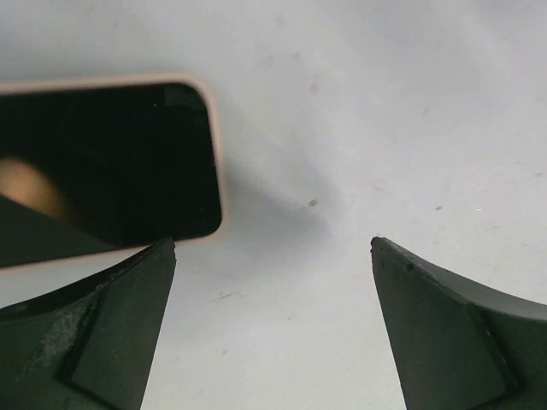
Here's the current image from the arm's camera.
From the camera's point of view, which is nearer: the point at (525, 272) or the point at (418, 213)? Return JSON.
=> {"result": "point at (418, 213)"}
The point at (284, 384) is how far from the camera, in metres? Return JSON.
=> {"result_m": 0.213}
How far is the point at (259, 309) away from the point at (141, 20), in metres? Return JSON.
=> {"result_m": 0.150}
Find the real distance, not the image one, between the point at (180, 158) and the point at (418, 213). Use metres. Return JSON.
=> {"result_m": 0.134}
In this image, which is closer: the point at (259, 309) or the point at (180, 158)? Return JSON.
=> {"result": "point at (180, 158)"}
